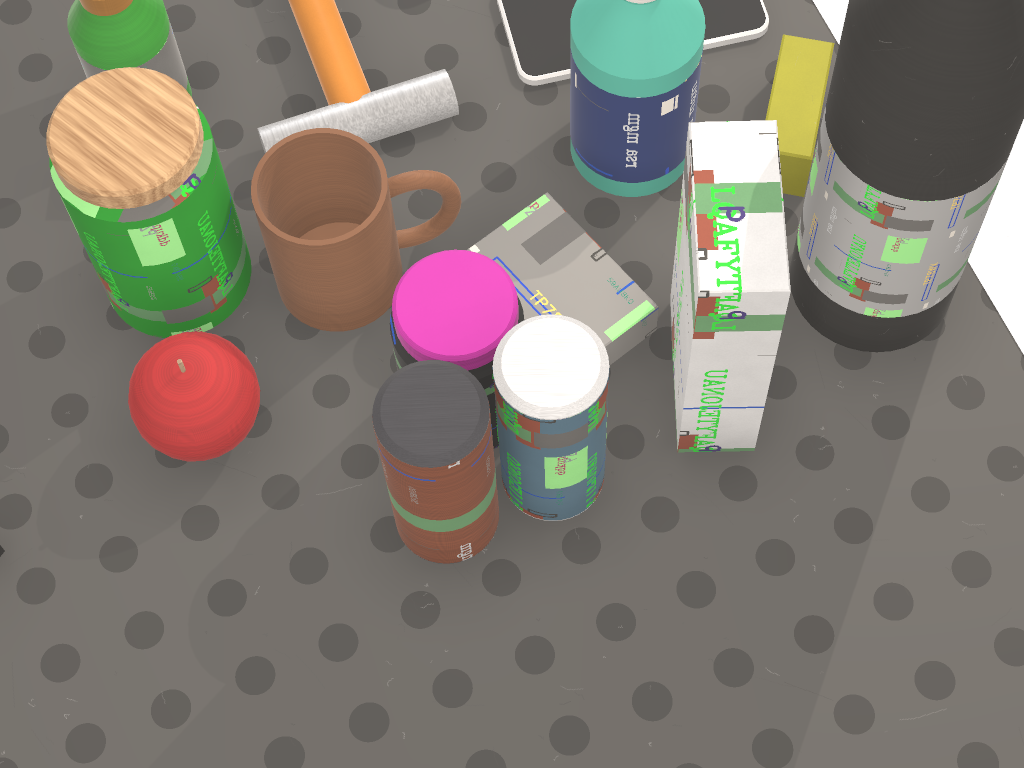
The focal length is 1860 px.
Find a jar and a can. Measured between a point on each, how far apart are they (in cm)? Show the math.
Jar: at (149, 200), depth ≈ 87.9 cm
Can: at (438, 459), depth ≈ 82.4 cm
Offset in the image plane ≈ 18.4 cm
Depth offset = 87.9 − 82.4 = 5.5 cm
Distance = √(offset in the image plane² + depth offset²) = √(18.4² + 5.5²) = 19.2 cm
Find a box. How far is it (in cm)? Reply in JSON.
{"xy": [727, 283], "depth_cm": 80.8}
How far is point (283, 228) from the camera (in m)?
0.998
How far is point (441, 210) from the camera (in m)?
0.984
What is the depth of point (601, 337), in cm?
96.4
